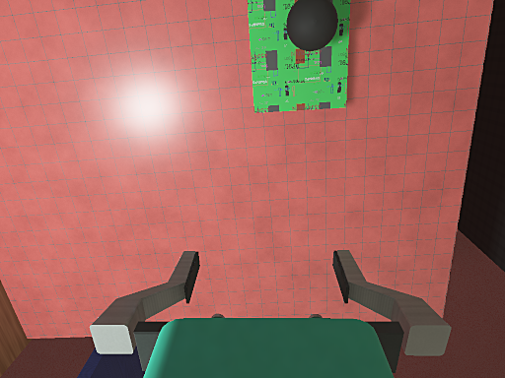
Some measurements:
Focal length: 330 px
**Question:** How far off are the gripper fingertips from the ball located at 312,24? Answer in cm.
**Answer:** Looks like 33.4 cm.

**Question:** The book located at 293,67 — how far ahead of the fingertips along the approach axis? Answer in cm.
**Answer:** Looks like 36.8 cm.

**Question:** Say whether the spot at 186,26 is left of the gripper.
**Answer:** yes

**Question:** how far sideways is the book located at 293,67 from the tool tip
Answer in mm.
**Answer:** About 42 mm right.

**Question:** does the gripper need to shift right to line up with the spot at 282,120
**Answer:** yes

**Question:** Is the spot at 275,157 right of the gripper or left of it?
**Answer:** Easy: right.

